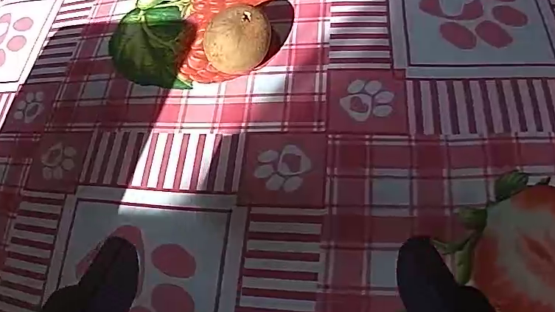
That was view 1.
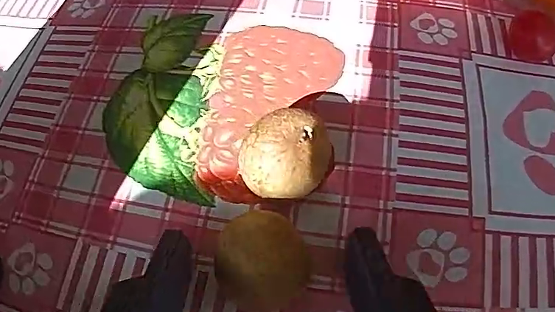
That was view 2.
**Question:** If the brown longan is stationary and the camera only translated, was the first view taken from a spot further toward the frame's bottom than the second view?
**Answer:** yes

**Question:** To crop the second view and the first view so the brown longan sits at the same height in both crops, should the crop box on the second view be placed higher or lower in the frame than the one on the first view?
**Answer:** lower

